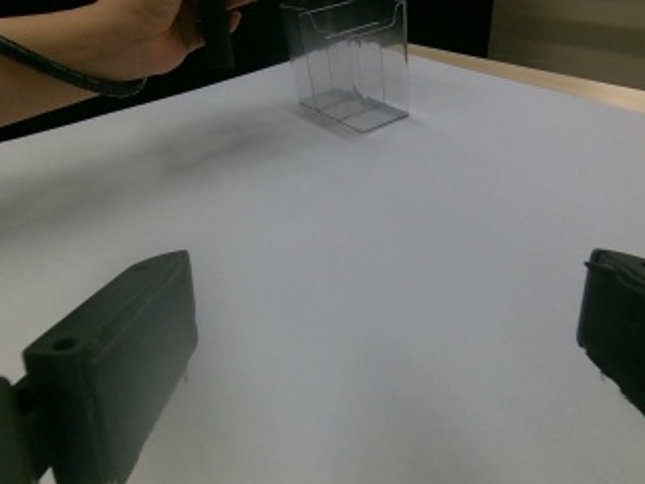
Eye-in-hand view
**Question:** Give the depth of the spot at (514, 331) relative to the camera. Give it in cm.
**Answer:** approx. 20.0 cm

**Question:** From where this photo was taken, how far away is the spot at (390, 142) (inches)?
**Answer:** approx. 14.9 in

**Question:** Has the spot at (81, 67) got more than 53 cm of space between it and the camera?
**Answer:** nope

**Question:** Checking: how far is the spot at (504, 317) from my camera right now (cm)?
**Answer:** approx. 20.7 cm

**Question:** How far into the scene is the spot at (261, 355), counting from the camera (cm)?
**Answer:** approx. 21.7 cm

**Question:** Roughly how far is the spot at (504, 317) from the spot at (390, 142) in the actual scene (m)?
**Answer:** approx. 0.214 m

